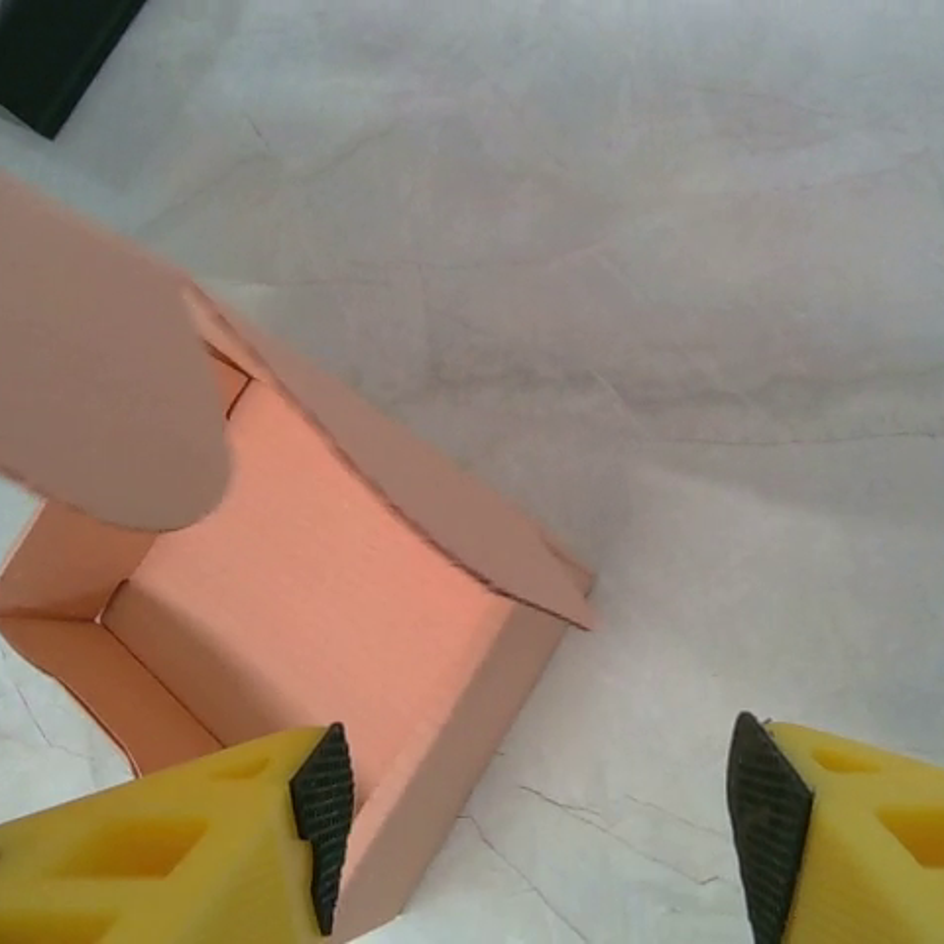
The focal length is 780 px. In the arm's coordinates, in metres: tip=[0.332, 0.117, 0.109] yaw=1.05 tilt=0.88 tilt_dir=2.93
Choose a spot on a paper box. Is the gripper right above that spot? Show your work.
Paper box: pixel (246, 561)
Spot straight below the gripper: (687, 765)
Gap right in the picture: about -0.135 m
Gap up in the picture: about 0.063 m
Picture right, in the arm's axes = (cos(yaw), sin(yaw)) = (cos(1.05), sin(1.05)) = (0.498, 0.867)
Picture up, in the arm's axes = (-sin(yaw), cos(yaw)) = (-0.867, 0.498)
Move = gap right * picture right + gap up * picture up = -0.135 * (0.498, 0.867) + 0.063 * (-0.867, 0.498) = (-0.122, -0.086) m
Goal = tip + move = (0.332, 0.117) + (-0.122, -0.086) = (0.210, 0.031) m
Length of the move = sqrt((-0.122)^2 + (-0.086)^2) = 0.149 m
Lined up (within 0.02 m)? 0.149 >= 0.02, so no
